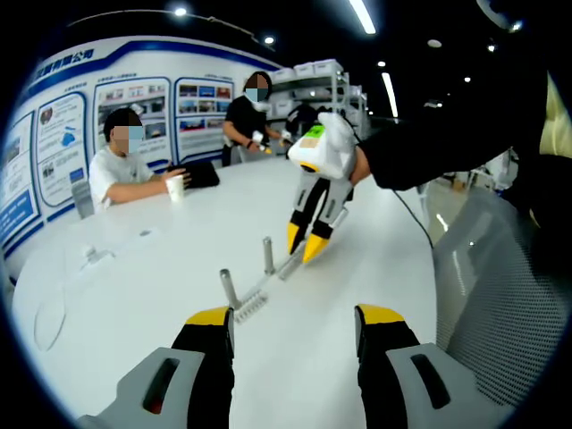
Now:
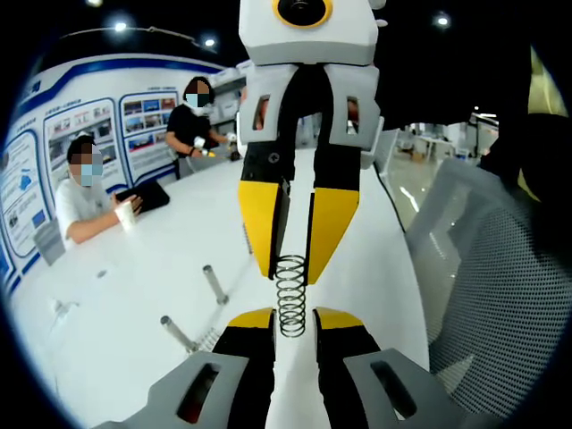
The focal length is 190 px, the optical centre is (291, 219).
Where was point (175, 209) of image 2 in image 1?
[225, 191]
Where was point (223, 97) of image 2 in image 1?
[278, 96]
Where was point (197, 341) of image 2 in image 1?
[241, 301]
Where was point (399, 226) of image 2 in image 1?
[428, 242]
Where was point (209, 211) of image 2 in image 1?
[260, 198]
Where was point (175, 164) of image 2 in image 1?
[224, 151]
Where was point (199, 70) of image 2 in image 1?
[257, 65]
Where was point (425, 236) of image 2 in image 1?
[449, 253]
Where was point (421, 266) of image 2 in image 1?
[441, 278]
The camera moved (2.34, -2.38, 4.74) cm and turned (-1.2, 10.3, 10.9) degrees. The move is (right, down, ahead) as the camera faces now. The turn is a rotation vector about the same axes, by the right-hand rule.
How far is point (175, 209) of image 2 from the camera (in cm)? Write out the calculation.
Match in image 1: (225, 191)
Lens distortion: too large to triangulate
Estimated depth ≈ 57.0 cm
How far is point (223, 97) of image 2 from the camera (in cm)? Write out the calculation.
Match in image 1: (278, 96)
Lens distortion: too large to triangulate
Estimated depth ≈ 266.9 cm
